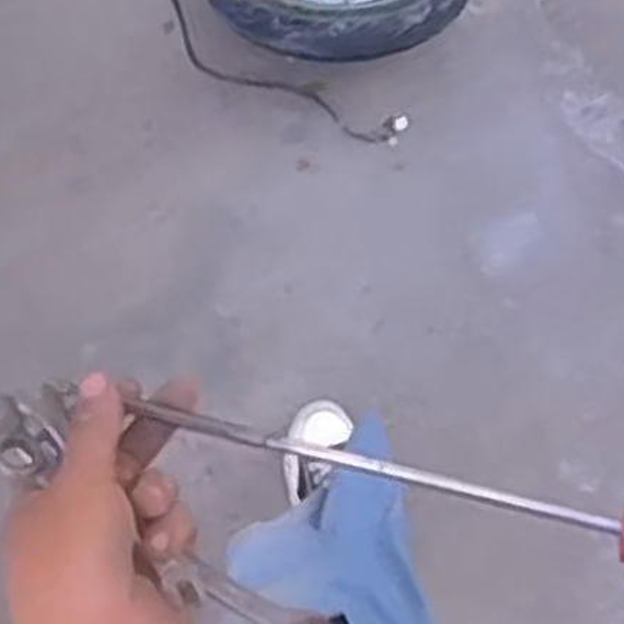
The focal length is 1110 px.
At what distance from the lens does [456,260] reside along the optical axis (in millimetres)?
1564

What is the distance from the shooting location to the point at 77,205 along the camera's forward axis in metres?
1.460

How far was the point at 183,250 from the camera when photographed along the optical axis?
1.494m

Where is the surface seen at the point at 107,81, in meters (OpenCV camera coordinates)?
(-0.282, -0.318, 1.490)

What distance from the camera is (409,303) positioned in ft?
5.045

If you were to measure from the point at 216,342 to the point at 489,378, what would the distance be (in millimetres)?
382

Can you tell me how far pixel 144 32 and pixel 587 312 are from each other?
2.371 ft

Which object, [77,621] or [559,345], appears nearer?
[77,621]

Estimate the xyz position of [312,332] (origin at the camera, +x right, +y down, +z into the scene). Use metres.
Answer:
(-0.001, 0.026, 1.523)

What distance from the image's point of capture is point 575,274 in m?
1.565

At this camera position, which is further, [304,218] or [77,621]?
[304,218]

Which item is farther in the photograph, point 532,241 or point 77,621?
point 532,241

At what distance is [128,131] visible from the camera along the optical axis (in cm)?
149.1

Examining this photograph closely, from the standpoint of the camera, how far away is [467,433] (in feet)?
5.121

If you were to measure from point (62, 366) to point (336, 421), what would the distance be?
35.6 cm

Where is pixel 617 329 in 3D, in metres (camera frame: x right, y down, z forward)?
(0.412, 0.020, 1.561)

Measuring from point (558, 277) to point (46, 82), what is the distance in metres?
0.754

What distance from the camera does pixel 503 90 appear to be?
155.6cm

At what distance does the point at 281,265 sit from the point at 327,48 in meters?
0.324

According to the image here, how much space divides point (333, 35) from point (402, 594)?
0.661m

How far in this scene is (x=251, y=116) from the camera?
1.523m
